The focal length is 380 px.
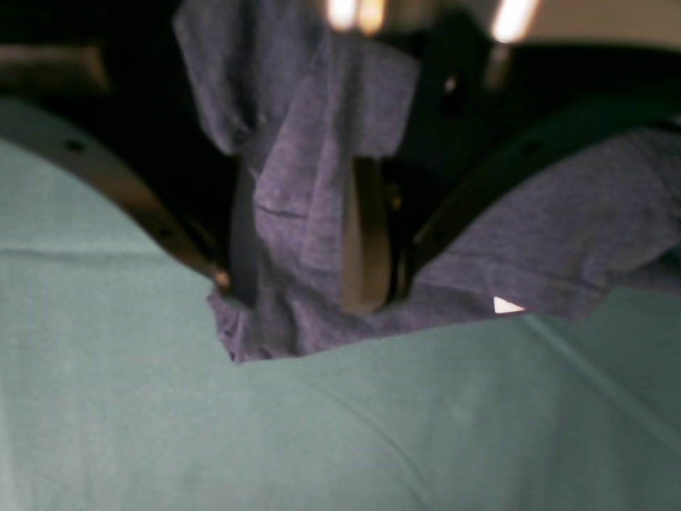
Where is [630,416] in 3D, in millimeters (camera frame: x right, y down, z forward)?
(183, 102, 262)

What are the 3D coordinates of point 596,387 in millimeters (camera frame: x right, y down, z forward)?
(159, 83, 257)

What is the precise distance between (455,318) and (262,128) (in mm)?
161

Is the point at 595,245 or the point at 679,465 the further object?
the point at 679,465

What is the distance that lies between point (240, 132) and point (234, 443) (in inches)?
8.65

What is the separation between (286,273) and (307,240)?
0.025m

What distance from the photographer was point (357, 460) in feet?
0.904

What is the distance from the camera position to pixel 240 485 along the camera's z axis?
0.933 ft

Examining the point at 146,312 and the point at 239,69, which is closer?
the point at 239,69

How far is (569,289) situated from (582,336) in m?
0.045

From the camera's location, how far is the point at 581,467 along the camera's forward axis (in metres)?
0.271

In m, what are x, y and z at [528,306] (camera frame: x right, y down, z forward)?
(0.108, 0.030, 0.234)

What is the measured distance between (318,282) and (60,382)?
0.698ft

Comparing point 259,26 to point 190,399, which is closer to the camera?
point 259,26

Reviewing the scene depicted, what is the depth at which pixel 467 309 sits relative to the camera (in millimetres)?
238

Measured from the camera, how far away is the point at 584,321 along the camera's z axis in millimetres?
247

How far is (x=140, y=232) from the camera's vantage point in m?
0.240

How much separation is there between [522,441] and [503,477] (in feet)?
0.101

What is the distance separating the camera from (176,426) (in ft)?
0.898

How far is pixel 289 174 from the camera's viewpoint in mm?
208

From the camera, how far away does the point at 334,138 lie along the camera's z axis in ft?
0.661
